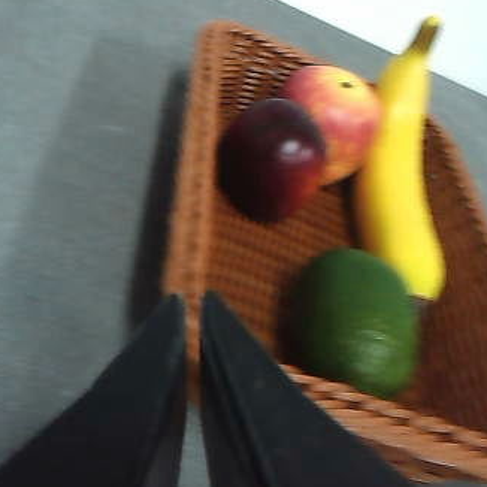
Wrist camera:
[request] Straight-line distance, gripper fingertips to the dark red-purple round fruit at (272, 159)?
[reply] 24.0 centimetres from the fingertips.
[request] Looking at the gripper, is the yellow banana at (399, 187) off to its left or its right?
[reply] Pretty sure it's right.
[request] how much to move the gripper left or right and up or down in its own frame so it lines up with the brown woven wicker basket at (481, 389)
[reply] Go 13.8 centimetres right and 15.2 centimetres down.
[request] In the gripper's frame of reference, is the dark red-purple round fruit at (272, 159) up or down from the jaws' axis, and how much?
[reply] Go 5.9 centimetres down.
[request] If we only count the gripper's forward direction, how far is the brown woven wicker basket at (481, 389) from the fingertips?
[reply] Looks like 16.2 centimetres.
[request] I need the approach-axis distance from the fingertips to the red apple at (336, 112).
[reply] The red apple at (336, 112): 27.8 centimetres.
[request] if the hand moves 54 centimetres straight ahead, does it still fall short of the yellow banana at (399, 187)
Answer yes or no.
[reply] No
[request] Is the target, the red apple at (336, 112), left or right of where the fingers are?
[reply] Right, as far as I can tell.
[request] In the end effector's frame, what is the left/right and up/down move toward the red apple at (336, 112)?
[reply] The alignment correction needed for the red apple at (336, 112) in the gripper's frame is 8.4 centimetres right and 4.8 centimetres down.
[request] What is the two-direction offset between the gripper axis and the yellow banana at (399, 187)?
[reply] Move the gripper 12.1 centimetres right and 9.0 centimetres down.
